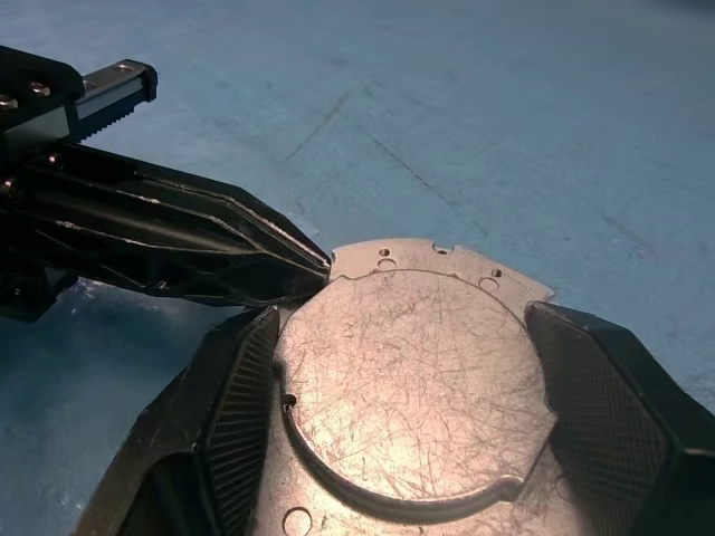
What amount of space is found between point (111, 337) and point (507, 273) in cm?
12.5

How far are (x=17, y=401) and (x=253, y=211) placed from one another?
0.10 m

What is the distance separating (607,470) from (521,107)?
21.8 centimetres

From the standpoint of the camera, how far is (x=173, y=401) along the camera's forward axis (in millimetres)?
66

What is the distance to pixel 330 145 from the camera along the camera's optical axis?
215mm

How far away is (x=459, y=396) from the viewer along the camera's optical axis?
0.09 meters

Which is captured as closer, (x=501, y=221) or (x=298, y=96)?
(x=501, y=221)

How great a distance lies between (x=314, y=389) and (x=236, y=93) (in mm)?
206

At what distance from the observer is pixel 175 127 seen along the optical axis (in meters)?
0.22

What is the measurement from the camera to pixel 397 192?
194mm

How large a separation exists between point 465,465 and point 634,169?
0.20 meters

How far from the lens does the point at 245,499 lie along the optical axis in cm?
7.5

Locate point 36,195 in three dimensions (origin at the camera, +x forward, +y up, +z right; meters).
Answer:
(0.100, 0.017, -0.073)

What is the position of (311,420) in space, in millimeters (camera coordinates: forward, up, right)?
(87, -30, -8)

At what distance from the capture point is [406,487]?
0.08 metres

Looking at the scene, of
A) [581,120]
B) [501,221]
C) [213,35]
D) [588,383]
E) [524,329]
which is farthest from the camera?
[213,35]

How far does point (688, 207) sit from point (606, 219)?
0.04m

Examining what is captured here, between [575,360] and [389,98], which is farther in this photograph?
[389,98]

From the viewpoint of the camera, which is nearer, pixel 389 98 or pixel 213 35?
pixel 389 98

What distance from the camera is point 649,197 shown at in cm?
19.9

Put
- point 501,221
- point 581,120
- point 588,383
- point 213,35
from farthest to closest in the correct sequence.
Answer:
point 213,35, point 581,120, point 501,221, point 588,383

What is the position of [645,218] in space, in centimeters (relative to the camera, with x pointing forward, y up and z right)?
(18.9, 2.3, 12.8)

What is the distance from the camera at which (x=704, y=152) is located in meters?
0.22
